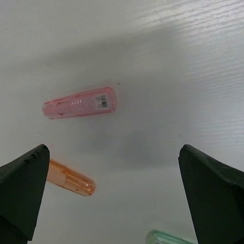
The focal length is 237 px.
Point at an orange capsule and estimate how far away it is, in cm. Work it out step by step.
Position in the image: (71, 180)
Endpoints: (66, 189), (74, 170)
Size in pixels = √((74 - 66)² + (189 - 170)²) = 21 px
Physical size ≈ 2.5 cm
Depth = focal length · physical size / size in pixels = 237 · 2.5 / 21 = 28.2 cm
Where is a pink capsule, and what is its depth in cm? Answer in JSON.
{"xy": [81, 103], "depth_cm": 24.4}
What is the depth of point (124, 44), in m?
0.230
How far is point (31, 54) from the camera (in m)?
0.251
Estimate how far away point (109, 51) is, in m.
0.235
